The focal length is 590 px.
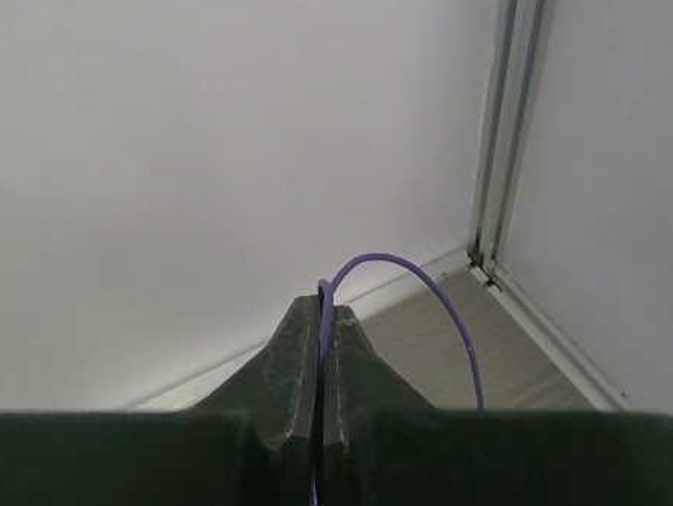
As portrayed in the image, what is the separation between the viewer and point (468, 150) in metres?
0.56

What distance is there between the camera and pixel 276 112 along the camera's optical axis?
1.412ft

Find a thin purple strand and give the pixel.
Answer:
[429,287]

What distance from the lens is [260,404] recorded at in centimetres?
8.3

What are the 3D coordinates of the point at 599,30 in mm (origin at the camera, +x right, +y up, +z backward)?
(186, 157, -415)

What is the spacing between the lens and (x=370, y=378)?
0.309 feet

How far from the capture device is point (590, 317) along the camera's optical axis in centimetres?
55.2

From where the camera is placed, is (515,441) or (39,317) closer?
(515,441)

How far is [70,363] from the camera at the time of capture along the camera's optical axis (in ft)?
1.64

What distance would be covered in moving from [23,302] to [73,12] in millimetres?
221

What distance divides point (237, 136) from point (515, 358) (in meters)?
0.33

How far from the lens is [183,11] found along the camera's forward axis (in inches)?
13.80

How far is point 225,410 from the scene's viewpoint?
79 millimetres

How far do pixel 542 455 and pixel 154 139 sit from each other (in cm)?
39.7

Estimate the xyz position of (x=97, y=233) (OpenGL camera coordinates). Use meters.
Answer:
(-0.173, 0.014, -0.425)

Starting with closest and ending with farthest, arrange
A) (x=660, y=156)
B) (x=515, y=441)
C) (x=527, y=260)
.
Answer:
(x=515, y=441) < (x=660, y=156) < (x=527, y=260)

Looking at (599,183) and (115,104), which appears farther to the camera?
(599,183)

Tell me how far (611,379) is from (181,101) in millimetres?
451
